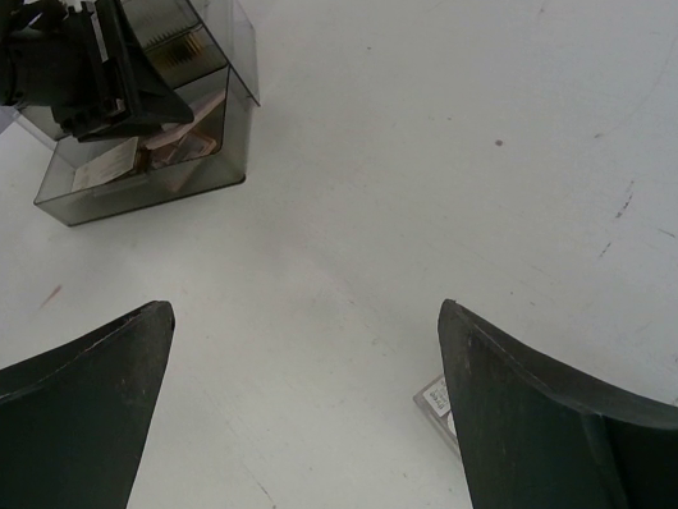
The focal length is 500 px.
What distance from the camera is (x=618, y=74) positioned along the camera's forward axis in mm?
413

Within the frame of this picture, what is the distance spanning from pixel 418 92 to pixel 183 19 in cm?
23.4

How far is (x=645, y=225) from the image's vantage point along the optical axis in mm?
344

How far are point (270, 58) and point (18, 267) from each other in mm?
394

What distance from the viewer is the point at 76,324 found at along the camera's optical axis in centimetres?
49.8

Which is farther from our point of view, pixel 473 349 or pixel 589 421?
pixel 473 349

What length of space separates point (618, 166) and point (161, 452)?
0.41 meters

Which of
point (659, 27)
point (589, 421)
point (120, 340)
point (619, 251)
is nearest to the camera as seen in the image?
point (589, 421)

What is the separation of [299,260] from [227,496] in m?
0.19

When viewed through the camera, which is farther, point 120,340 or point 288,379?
point 288,379

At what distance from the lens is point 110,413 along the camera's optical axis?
0.11m

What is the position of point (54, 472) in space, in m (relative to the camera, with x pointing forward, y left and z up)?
(0.084, 0.049, -0.038)

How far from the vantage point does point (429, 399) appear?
0.34 m

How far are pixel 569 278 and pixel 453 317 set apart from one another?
0.24 meters

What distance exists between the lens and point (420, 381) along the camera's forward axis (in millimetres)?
345

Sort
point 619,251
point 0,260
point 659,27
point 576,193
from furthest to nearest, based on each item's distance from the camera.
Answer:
point 0,260, point 659,27, point 576,193, point 619,251

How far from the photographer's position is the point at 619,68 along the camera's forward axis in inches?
16.35

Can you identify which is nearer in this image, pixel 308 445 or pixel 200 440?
pixel 308 445

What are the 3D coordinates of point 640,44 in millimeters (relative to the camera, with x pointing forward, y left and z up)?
(420, -250, 175)

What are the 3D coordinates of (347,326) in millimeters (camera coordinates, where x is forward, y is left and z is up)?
(387, -6, -56)

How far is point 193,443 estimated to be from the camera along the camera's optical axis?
1.257 feet

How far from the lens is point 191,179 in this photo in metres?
0.52

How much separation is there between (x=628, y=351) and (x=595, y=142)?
0.550 feet
